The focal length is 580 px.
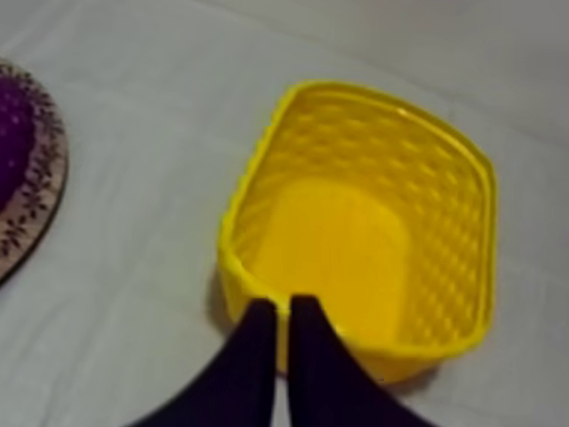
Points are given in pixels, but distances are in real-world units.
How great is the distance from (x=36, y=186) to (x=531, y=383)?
1.448 ft

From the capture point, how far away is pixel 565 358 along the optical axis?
1.532 feet

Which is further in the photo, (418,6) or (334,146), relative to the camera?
(418,6)

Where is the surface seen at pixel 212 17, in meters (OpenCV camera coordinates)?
(-0.082, -0.222, 0.623)

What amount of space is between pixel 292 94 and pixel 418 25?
0.263 meters

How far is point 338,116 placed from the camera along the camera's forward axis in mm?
461

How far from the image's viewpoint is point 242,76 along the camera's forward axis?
57.6cm

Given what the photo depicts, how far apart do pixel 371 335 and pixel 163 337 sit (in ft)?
0.507

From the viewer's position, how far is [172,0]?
62.7 centimetres

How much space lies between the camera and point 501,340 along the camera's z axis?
18.26 inches

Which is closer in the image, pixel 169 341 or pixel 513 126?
pixel 169 341

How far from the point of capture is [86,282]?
407mm

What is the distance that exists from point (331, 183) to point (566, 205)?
28.4 cm

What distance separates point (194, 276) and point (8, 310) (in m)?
0.144

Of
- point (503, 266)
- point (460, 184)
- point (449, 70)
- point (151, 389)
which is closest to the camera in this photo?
point (151, 389)

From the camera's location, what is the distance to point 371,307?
44.5 centimetres

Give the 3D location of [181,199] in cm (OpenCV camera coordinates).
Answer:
(-8.5, -1.2, 47.0)

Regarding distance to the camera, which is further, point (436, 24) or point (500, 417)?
point (436, 24)

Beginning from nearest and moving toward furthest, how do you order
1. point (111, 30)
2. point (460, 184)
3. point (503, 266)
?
point (460, 184)
point (503, 266)
point (111, 30)

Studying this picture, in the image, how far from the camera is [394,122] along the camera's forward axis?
460mm

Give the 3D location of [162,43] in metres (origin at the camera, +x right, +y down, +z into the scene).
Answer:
(-0.129, -0.177, 0.577)

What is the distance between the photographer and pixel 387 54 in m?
0.631

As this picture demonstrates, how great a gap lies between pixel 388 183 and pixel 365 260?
74mm
